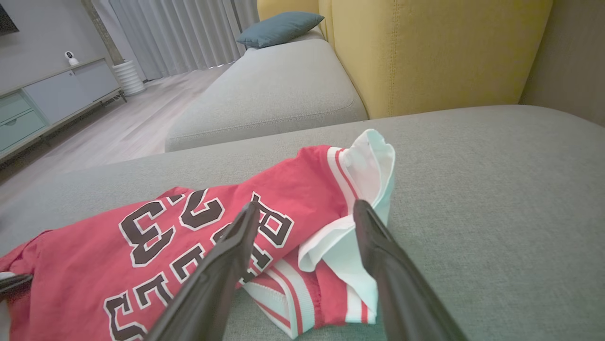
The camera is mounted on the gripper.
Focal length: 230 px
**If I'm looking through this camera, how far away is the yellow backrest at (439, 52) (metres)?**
0.421 m

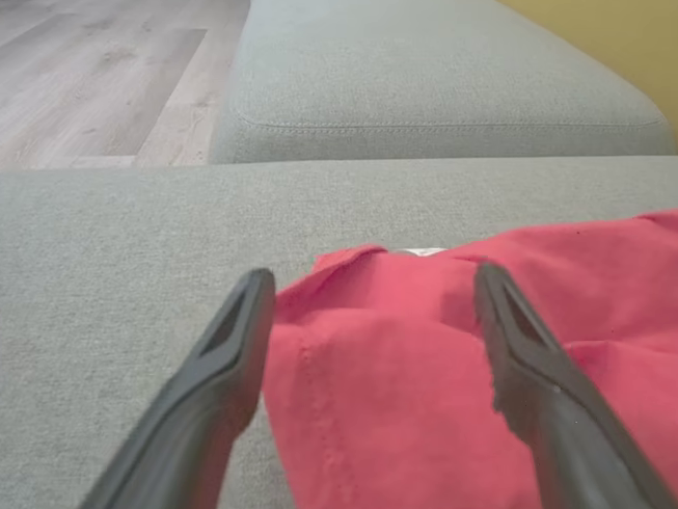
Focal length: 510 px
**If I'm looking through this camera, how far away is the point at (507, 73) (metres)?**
0.605 m

